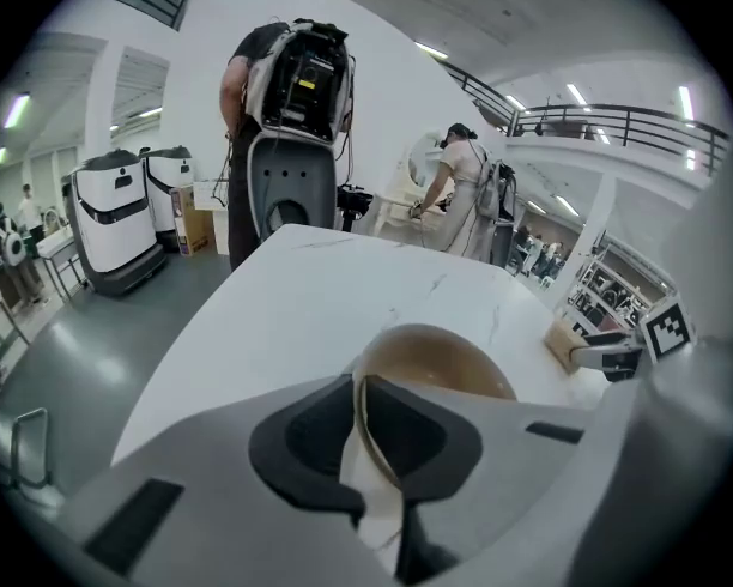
Let me know the depth of the spot at 455,169. A rough figure will do.
Maybe 38 inches.
Let me know the depth of the spot at 515,358. A rough figure will do.
Maybe 8 inches.
Let me know the depth of the spot at 361,306. A rough figure will do.
Maybe 9 inches.
Let me know the depth of the spot at 219,146. A rough figure will do.
Maybe 47 inches.
Let me know the depth of the spot at 216,227. A rough figure will do.
Maybe 51 inches.
Let me know the depth of the spot at 394,147. A rough figure will do.
Maybe 64 inches.
What's the range from the camera to the spot at 460,201? A rough figure will do.
Around 41 inches.
